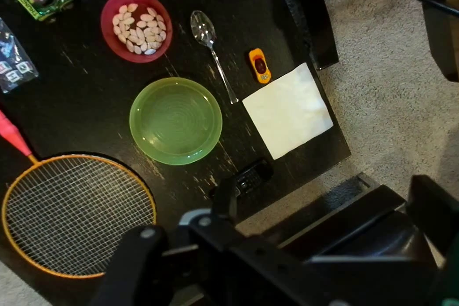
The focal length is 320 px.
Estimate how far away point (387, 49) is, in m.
1.173
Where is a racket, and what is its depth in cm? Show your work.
Pixel: (80, 214)
Opposite edges: (15, 250), (67, 154)
Apparent size = √((67 − 15)² + (250 − 154)²) = 109 px
Actual size ≈ 24.0 cm
Depth = focal length × actual size / apparent size = 320 × 24.0 / 109 = 70.5 cm
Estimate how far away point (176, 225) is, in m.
0.764
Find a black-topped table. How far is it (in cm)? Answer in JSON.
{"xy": [88, 108], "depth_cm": 64.3}
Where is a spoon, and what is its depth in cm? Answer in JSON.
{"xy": [212, 51], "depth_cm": 65.8}
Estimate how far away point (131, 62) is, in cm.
63.4
